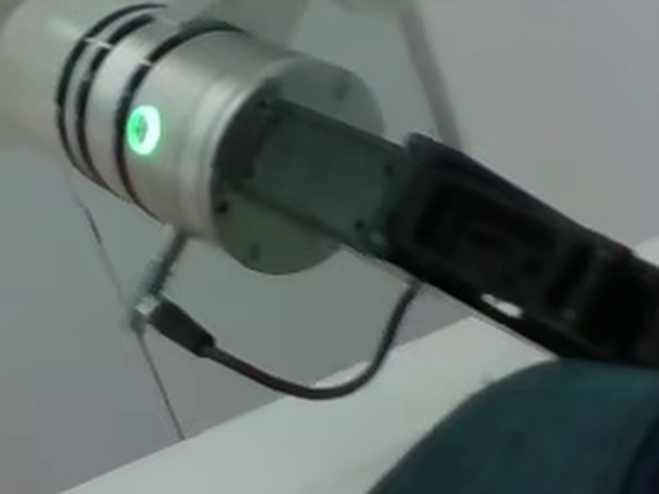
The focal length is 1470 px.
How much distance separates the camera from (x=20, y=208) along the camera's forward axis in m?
1.342

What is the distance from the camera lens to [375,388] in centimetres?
78.0

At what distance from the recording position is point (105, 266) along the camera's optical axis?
1.370 meters

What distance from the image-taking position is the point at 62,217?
1.349 metres

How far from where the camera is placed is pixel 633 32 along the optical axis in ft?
3.050

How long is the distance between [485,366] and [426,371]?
3.3 cm

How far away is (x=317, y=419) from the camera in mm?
764

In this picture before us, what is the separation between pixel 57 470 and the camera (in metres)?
1.440

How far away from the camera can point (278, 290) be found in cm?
139.3

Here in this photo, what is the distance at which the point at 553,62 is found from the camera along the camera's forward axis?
41.40 inches

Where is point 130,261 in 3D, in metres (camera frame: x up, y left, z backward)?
(-0.014, 0.187, -1.371)

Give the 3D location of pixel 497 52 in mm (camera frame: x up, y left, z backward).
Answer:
(146, -125, -1120)

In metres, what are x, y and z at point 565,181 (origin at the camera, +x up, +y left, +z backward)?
(0.049, -0.175, -1.117)
